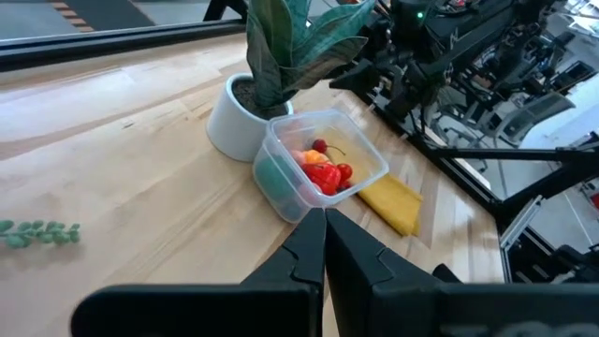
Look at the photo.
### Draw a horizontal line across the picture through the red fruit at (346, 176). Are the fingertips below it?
yes

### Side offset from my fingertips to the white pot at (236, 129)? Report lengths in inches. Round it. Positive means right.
-4

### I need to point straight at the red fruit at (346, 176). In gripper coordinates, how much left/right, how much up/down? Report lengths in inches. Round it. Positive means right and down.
(2, 4)

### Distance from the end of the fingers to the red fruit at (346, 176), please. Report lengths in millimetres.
347

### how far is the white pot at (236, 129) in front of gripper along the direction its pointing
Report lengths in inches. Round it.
10

